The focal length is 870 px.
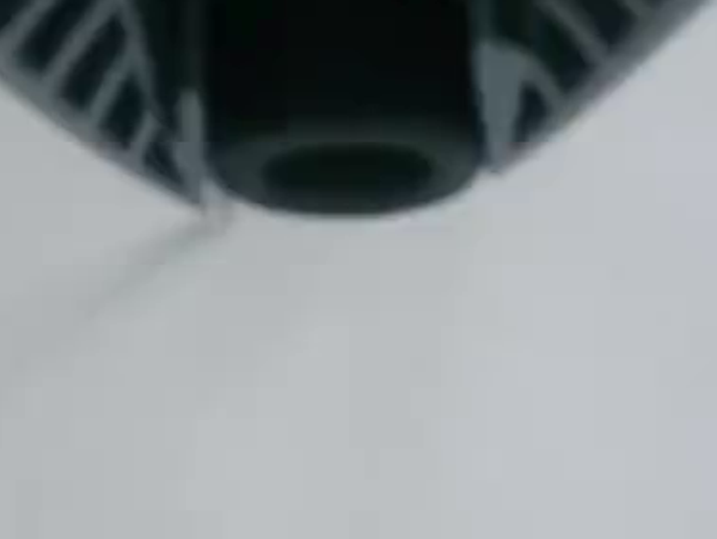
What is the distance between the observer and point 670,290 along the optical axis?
7.65 inches

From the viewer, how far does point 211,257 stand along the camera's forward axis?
19.5 cm

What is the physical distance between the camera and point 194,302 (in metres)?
0.196

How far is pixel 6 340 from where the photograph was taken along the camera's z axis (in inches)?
7.78

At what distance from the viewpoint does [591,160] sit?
19.3 centimetres

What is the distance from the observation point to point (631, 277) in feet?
0.637

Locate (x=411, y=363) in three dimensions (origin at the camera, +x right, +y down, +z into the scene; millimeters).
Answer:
(12, 21, 197)

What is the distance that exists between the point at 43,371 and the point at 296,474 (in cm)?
6.5

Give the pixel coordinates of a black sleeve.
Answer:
[344,39]

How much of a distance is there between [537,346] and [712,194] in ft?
0.152

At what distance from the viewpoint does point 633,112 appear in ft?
0.629

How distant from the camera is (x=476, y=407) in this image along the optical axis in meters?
0.197

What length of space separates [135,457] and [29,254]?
5.4 cm

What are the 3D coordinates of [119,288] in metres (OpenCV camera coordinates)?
(-0.055, 0.004, 0.196)

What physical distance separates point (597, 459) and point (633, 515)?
1.5 centimetres
